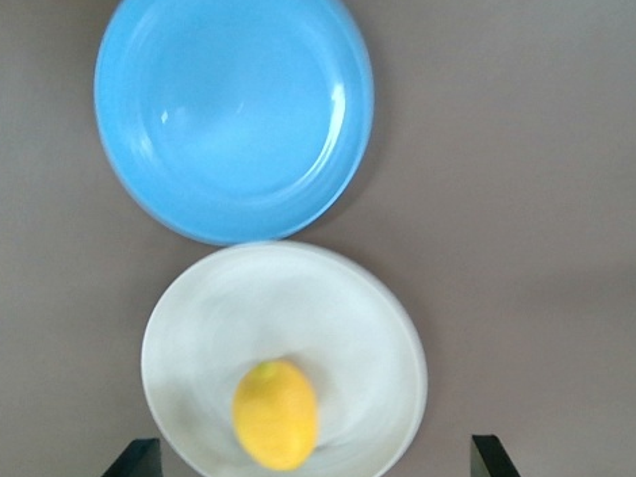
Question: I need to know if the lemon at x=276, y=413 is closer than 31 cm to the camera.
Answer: no

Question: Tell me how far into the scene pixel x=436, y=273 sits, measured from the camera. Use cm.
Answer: Pixel x=436, y=273 sits about 40.0 cm away.

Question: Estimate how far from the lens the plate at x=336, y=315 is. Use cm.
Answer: Looks like 41.6 cm.

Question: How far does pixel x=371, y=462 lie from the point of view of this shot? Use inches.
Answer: Its depth is about 16.5 in.

